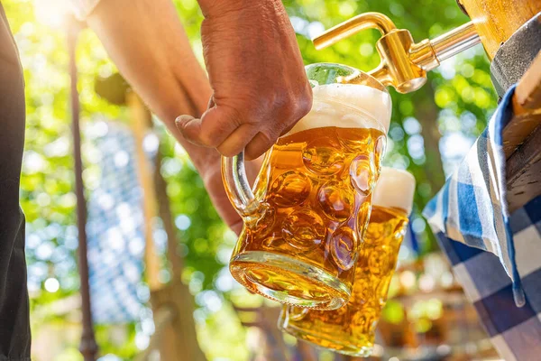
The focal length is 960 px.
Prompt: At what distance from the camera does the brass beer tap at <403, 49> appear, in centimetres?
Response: The camera is 85.8 centimetres from the brass beer tap at <403, 49>.

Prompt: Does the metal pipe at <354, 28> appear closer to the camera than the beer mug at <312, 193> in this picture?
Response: no

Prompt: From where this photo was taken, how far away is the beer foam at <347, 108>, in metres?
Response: About 0.804 metres from the camera.

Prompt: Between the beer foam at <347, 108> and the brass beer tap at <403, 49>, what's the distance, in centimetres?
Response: Estimated: 9.6 centimetres.

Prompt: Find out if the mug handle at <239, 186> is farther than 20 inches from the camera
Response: yes

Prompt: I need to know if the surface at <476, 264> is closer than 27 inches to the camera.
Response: no

